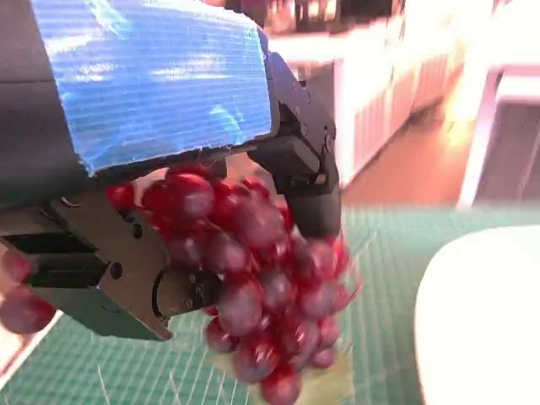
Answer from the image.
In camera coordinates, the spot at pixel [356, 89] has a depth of 153.7 centimeters.
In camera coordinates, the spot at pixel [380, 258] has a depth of 31.9 centimeters.
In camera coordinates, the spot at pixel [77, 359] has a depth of 25.3 centimeters.
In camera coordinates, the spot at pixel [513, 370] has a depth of 20.8 centimeters.
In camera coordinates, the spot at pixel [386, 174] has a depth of 178.2 centimeters.
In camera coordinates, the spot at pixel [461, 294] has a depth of 22.4 centimeters.
